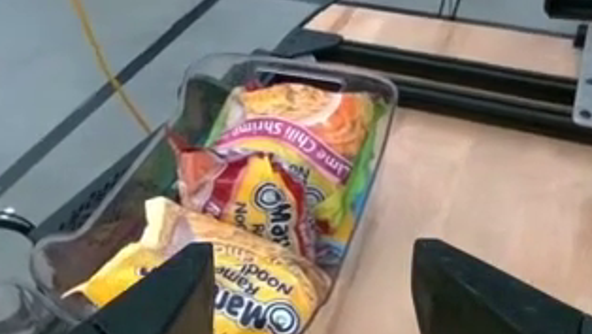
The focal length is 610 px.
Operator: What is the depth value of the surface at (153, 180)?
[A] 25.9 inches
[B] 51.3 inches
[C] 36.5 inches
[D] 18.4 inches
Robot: [D] 18.4 inches
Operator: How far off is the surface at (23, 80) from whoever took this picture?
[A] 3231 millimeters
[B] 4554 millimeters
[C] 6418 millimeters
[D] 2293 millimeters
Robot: [D] 2293 millimeters
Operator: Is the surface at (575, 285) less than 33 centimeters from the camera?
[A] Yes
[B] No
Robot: [B] No
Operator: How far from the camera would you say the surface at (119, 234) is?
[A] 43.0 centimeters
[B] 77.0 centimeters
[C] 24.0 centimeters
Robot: [A] 43.0 centimeters
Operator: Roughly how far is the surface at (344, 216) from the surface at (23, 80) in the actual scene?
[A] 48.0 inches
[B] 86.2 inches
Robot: [B] 86.2 inches
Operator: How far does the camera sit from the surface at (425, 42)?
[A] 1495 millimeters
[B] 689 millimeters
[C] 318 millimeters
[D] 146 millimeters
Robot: [B] 689 millimeters
